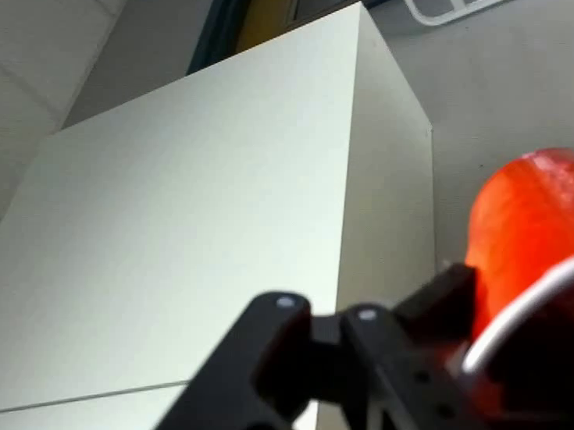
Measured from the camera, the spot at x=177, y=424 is 0.092 m away.
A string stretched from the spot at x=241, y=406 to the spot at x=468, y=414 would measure 0.037 m.
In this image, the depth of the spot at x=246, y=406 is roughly 0.095 m.
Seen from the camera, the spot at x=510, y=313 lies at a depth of 0.102 m.
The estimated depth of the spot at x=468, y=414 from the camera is 0.084 m.
